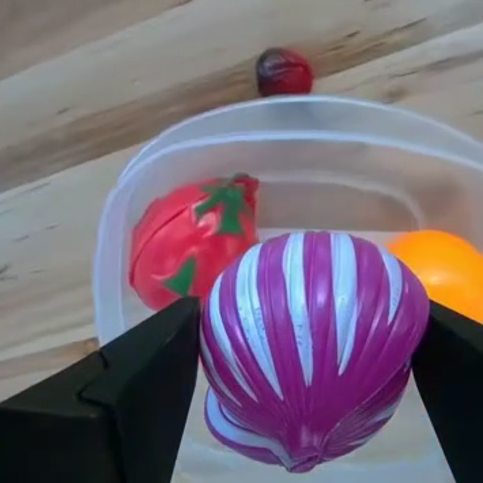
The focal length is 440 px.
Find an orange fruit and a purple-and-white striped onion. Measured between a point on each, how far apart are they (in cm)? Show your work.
Orange fruit: at (453, 270), depth ≈ 14.9 cm
Purple-and-white striped onion: at (314, 319), depth ≈ 8.0 cm
Gap in the image plane ≈ 5.4 cm
Depth gap = 14.9 - 8.0 = 6.9 cm
Total distance = √(gap in the image plane² + depth gap²) = √(5.4² + 6.9²) = 8.8 cm
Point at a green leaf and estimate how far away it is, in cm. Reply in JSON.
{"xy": [178, 283], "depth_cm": 15.7}
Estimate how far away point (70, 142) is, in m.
0.196
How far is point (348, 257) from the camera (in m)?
0.086
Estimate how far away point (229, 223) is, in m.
0.155
